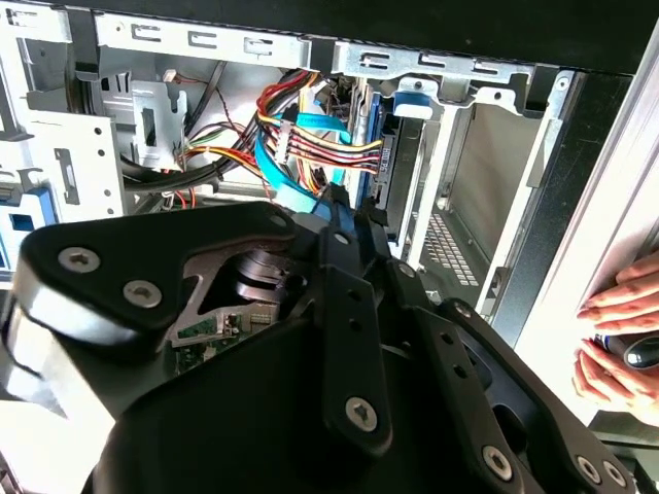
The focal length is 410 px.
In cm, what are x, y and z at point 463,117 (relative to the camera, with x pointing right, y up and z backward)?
(11.3, 10.6, -33.8)

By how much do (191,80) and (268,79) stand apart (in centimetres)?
6.2

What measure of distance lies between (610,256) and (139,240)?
1.512ft

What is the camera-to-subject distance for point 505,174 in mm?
258

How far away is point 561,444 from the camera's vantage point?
0.083 m

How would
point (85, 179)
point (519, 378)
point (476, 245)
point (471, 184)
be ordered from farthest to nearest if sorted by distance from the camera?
point (471, 184) → point (476, 245) → point (85, 179) → point (519, 378)

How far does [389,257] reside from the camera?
13.6cm

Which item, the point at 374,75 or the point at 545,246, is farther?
the point at 545,246

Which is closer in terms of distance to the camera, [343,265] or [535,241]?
[343,265]

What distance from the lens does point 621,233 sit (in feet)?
1.298

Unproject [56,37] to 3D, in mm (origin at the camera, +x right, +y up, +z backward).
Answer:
(-109, 83, -162)

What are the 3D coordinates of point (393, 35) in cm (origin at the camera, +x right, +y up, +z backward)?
(2.5, 8.0, -15.5)

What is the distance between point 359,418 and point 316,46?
147 millimetres

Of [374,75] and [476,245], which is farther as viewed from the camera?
[476,245]

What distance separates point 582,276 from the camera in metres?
0.419

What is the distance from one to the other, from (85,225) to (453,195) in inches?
12.86

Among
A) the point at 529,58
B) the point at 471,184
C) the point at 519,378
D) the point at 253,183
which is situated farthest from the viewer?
the point at 253,183

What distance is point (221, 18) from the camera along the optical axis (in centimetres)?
15.3

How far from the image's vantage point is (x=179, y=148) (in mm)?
295

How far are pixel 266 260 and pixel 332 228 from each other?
0.98 inches

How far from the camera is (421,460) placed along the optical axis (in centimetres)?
6.9

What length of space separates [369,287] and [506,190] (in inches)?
7.65

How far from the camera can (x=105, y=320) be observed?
0.064 m
